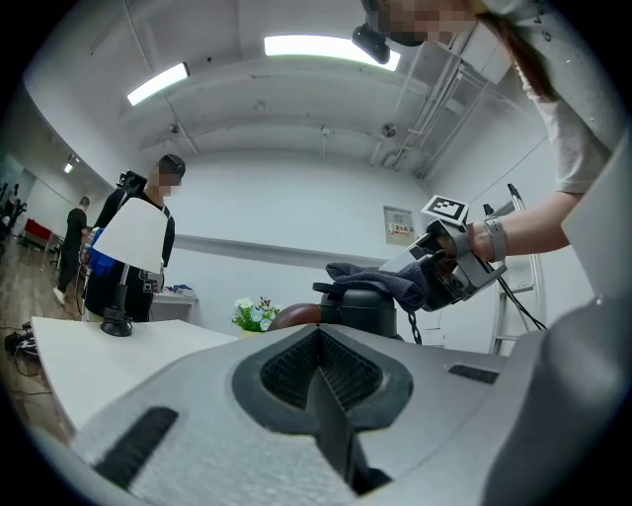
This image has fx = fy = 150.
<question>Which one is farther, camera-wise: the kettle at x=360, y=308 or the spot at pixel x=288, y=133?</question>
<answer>The spot at pixel x=288, y=133 is the farther one.</answer>
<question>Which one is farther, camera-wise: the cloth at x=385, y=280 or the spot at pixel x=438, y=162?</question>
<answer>The spot at pixel x=438, y=162 is the farther one.</answer>
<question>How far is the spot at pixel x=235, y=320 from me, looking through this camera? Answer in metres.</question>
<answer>The camera is 0.424 metres from the spot at pixel x=235, y=320.</answer>
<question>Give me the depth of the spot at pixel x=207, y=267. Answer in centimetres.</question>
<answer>Somewhere near 165.2 centimetres.</answer>
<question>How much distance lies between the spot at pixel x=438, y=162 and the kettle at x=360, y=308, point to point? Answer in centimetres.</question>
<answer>The distance is about 303.0 centimetres.</answer>
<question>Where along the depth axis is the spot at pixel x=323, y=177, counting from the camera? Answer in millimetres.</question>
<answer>Somewhere near 2022 millimetres.</answer>
